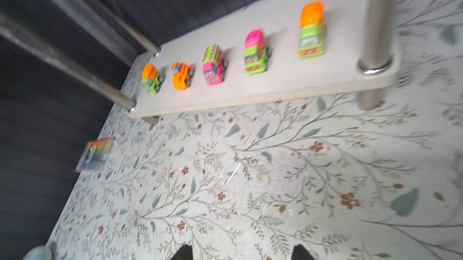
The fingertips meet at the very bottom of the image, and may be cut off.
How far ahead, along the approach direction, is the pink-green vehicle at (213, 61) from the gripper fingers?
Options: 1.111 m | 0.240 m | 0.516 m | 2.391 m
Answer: 0.240 m
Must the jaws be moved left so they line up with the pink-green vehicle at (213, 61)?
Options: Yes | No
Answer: Yes
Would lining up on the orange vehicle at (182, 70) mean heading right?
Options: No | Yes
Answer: No
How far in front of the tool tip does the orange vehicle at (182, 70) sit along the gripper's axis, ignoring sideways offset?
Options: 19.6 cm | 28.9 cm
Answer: 28.9 cm
